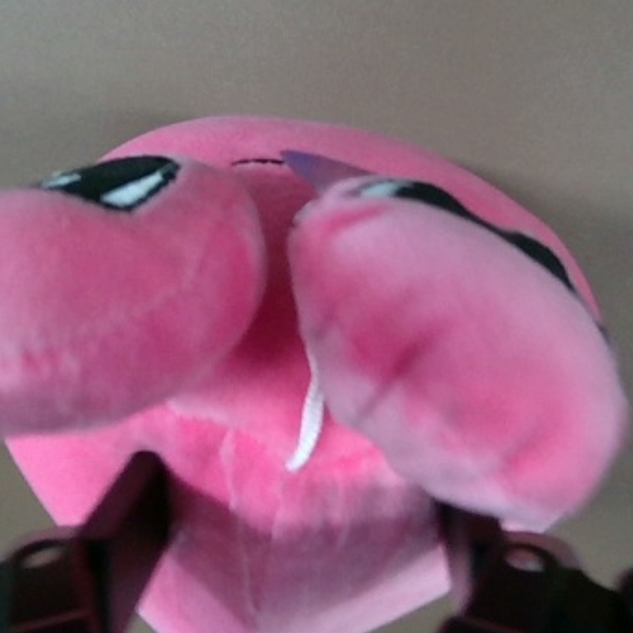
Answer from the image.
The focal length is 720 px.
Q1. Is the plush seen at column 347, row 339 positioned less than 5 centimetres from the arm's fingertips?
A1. No

